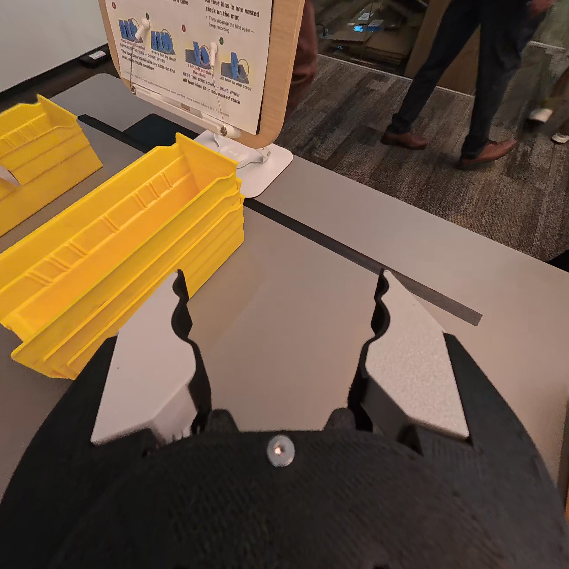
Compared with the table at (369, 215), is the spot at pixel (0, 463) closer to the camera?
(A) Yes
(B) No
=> (A)
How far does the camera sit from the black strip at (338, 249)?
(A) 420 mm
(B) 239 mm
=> (A)
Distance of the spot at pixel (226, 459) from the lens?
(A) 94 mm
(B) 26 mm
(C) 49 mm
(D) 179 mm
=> (C)
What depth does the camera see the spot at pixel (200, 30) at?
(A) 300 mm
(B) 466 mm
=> (A)
